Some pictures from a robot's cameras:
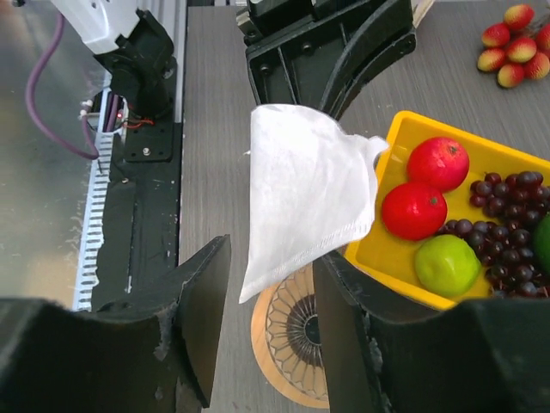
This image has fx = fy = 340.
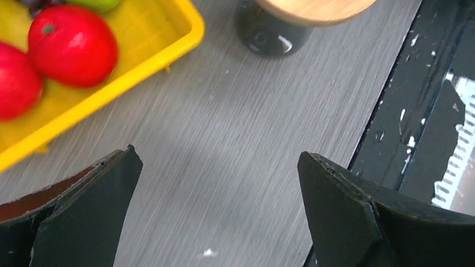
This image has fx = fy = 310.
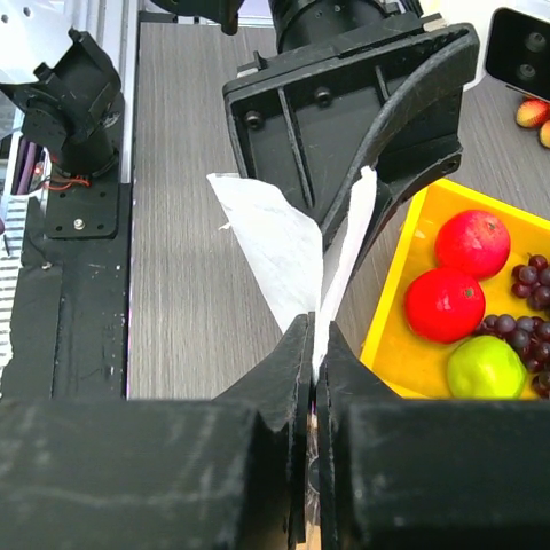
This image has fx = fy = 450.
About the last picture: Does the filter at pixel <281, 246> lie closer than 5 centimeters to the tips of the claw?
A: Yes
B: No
A
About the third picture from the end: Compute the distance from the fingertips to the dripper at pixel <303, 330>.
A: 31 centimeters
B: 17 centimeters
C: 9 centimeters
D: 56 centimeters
B
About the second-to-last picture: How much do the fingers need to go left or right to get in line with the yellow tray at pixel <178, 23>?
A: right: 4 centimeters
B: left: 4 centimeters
B
